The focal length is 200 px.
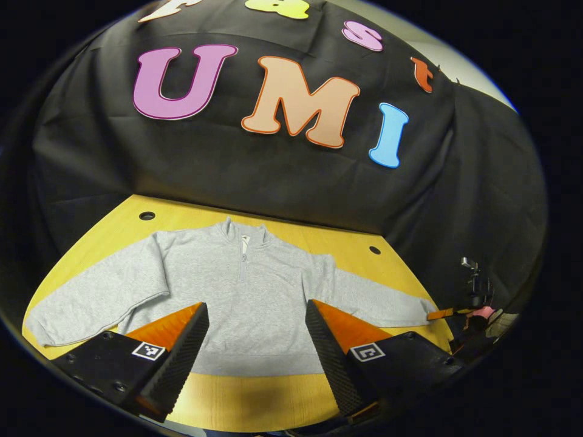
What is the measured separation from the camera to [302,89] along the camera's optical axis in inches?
17.84

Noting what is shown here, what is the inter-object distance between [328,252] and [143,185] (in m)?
0.699

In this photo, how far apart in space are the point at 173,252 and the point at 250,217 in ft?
1.037

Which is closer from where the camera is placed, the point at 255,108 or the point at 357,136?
the point at 255,108

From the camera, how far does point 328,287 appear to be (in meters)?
0.457

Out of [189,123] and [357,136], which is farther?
[357,136]

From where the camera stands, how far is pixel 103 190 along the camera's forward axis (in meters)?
0.460

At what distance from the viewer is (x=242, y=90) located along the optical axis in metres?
0.417

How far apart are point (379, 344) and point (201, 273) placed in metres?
0.410

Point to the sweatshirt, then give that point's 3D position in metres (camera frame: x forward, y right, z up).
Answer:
[242,303], at (0.354, -0.096, -0.200)

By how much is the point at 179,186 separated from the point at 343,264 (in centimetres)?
60.8

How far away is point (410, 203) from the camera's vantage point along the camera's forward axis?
0.793m

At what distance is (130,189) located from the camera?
0.534 m

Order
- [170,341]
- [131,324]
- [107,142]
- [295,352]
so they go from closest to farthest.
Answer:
[170,341], [131,324], [295,352], [107,142]

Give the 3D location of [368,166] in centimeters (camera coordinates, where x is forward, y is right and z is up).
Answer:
(65.3, 28.9, 21.3)

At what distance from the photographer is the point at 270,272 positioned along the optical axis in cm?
46.5

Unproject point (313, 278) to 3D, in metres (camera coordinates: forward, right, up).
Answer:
(0.483, 0.061, -0.175)

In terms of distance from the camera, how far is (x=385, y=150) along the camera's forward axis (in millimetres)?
630
